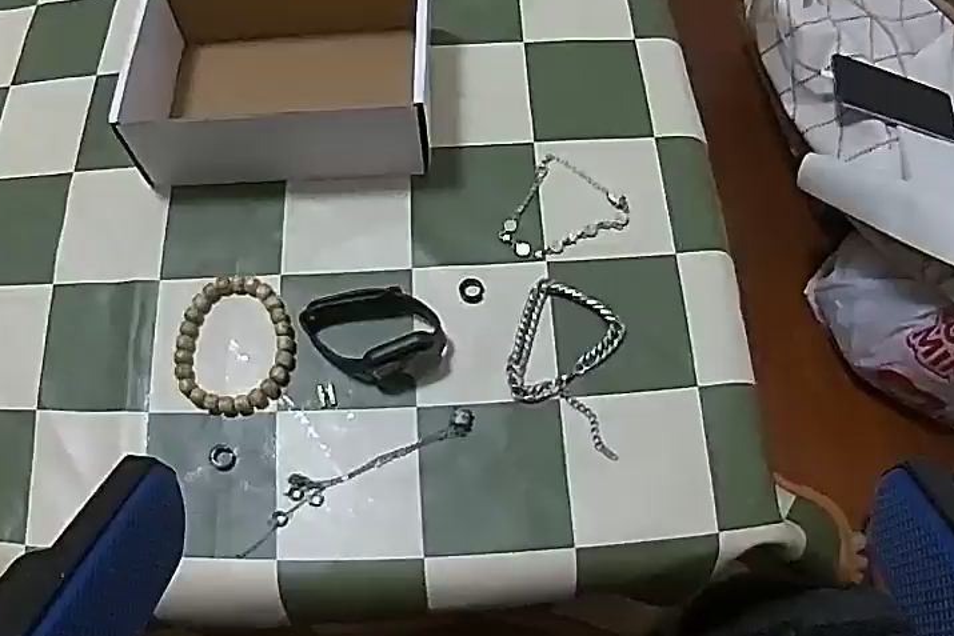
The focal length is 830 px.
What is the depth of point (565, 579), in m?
0.39
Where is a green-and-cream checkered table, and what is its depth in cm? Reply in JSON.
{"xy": [52, 284], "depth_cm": 44.4}
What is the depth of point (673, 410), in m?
0.43
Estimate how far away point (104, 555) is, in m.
0.08
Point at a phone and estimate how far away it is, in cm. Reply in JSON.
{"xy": [894, 96], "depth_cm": 83.4}
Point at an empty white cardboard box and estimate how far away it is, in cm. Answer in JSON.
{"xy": [280, 136], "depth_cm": 44.1}
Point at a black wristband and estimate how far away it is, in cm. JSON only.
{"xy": [378, 343], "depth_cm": 44.0}
